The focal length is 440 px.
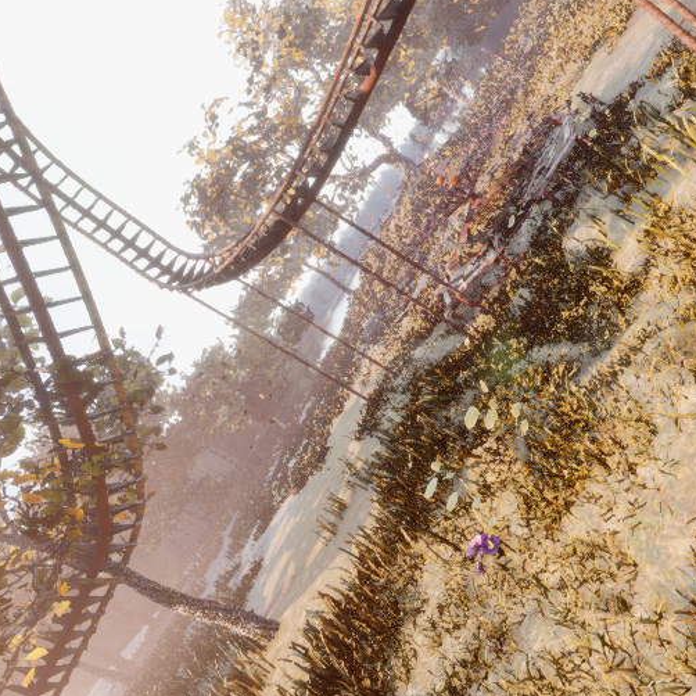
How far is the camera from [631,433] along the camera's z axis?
20.7ft

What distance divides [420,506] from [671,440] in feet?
26.4

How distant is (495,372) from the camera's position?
12166 mm

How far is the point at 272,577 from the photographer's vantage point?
2501cm

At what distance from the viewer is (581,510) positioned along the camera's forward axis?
6703 mm

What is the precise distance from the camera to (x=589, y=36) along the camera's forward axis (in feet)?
95.9

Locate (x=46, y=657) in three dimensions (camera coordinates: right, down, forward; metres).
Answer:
(-11.25, 11.63, 17.31)

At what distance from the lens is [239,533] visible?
50.6 metres

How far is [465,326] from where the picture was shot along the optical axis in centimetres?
2227

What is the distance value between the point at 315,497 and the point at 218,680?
32.6ft

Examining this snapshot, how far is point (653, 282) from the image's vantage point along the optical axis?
10584 mm

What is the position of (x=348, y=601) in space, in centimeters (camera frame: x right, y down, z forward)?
(6, 695, 1222)

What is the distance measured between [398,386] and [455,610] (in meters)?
14.9

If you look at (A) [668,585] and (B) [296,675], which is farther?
(B) [296,675]

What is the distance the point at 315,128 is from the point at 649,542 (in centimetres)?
1365

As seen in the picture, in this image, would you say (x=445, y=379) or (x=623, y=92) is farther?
(x=623, y=92)

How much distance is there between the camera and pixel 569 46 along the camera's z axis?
33.7 m

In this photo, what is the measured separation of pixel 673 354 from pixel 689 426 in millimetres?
1759

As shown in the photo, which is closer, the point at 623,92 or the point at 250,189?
the point at 623,92

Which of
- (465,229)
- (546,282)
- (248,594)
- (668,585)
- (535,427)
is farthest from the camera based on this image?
(248,594)

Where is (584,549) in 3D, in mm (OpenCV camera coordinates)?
(3519, 2990, 6405)

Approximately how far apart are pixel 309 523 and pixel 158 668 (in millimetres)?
26394

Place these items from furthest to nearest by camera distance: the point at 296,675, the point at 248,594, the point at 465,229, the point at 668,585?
the point at 248,594, the point at 465,229, the point at 296,675, the point at 668,585
